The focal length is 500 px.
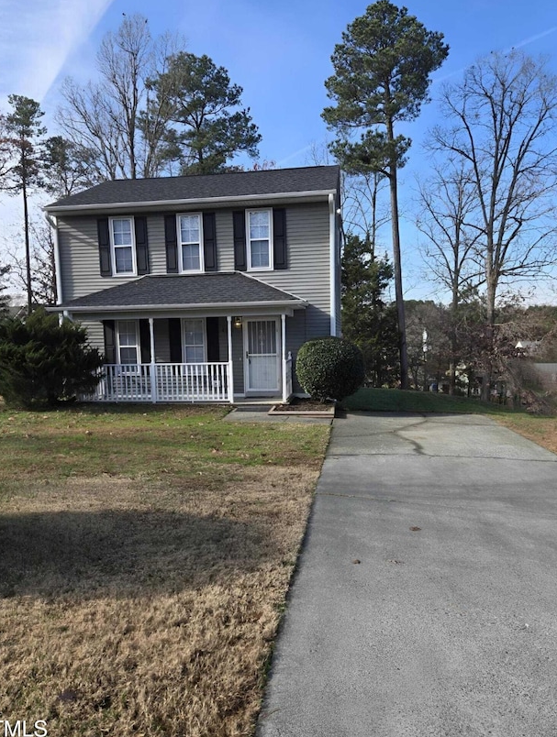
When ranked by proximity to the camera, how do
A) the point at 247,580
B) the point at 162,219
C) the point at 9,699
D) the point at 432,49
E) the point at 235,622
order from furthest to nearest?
1. the point at 432,49
2. the point at 162,219
3. the point at 247,580
4. the point at 235,622
5. the point at 9,699

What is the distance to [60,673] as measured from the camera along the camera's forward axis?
2.36m

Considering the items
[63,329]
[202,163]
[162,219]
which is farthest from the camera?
[202,163]

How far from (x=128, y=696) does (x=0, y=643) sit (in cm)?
85

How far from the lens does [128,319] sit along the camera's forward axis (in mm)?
14394

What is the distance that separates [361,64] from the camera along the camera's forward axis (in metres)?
23.8

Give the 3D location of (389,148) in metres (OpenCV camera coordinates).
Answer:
(5.10, -10.13, 23.20)

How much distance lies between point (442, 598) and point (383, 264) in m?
24.8

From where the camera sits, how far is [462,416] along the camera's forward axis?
12.7 meters

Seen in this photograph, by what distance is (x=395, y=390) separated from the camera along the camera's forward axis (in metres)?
18.2

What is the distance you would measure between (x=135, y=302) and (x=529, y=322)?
17.8 metres

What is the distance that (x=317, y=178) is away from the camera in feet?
49.5

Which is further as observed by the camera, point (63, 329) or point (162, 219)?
point (162, 219)

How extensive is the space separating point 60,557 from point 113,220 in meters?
13.1

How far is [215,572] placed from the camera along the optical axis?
350cm

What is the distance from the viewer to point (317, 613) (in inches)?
122

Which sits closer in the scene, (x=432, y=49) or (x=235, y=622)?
(x=235, y=622)

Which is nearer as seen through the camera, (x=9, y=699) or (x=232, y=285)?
(x=9, y=699)

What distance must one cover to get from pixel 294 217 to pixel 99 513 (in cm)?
1125

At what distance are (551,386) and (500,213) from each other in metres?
9.34

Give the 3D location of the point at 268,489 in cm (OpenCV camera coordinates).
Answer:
(-11, 139, 572)

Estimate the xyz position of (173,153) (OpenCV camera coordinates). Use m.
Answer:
(-5.67, -11.67, 27.48)

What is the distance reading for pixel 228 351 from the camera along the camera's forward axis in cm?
1435
